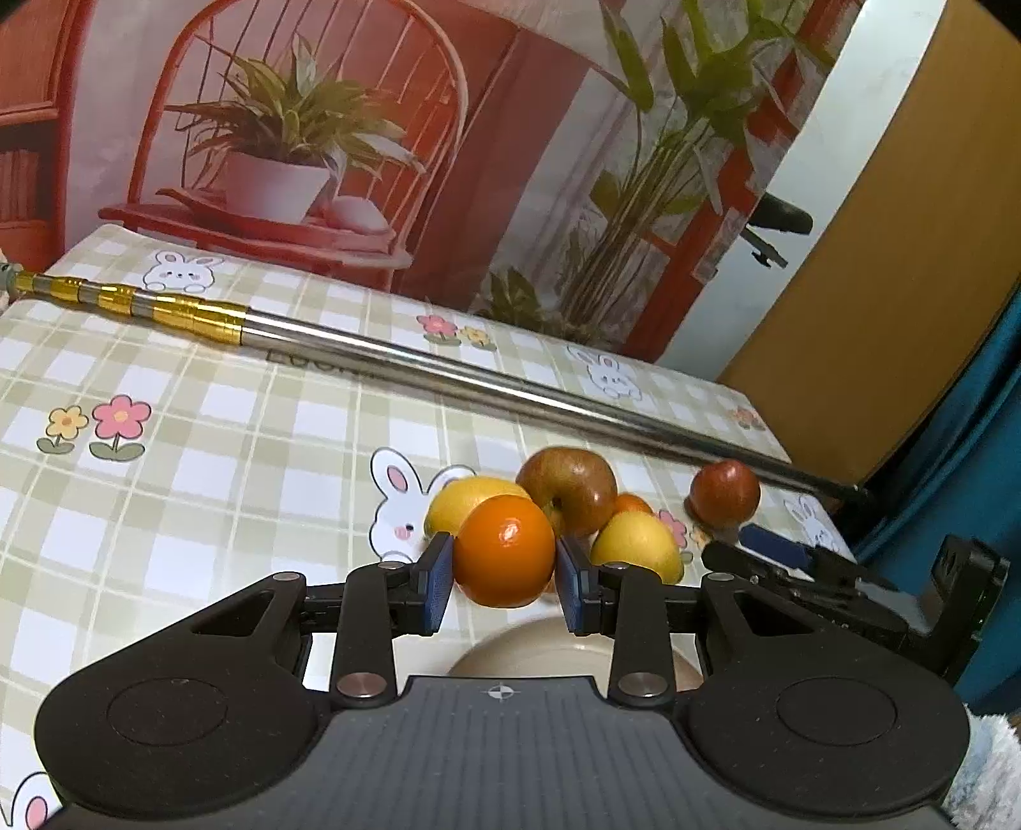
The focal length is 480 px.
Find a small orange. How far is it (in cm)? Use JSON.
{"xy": [505, 543], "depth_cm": 13.2}
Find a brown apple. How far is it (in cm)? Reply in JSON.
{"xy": [572, 482], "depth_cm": 28.2}
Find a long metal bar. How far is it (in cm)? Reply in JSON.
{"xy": [231, 324], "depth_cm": 30.2}
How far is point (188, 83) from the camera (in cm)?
36.1
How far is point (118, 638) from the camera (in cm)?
14.8
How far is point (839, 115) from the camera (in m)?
0.812
